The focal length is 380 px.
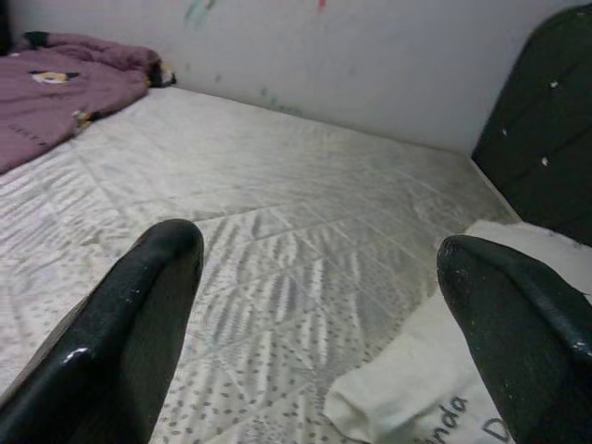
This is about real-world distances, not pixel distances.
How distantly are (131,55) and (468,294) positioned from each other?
1.48 metres

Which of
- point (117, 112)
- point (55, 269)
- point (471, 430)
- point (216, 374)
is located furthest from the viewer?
point (117, 112)

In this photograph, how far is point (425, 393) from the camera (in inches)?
15.22

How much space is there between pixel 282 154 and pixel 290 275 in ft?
1.71

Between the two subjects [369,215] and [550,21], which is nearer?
[369,215]

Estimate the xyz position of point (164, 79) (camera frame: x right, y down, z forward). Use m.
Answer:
(-0.494, -0.522, 1.368)

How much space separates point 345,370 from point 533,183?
2.777 feet

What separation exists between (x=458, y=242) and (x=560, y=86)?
119.6 centimetres

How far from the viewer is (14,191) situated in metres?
0.70

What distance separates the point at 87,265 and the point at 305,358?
364 mm

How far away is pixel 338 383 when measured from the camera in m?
0.45

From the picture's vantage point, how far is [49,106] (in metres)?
0.97

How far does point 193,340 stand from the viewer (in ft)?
1.65

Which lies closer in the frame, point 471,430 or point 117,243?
point 471,430

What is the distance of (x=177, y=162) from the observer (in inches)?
36.18

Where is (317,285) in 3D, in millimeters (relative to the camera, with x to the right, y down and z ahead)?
(33, 111, 649)

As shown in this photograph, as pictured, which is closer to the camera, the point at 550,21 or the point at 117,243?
the point at 117,243

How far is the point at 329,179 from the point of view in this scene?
1014 mm

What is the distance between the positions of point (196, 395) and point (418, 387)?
254 mm

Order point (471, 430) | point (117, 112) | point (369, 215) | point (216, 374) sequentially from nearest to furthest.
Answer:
point (471, 430)
point (216, 374)
point (369, 215)
point (117, 112)

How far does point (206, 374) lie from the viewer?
0.47 m

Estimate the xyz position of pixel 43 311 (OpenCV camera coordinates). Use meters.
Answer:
(-0.339, 0.120, 0.494)

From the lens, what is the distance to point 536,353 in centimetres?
6.6
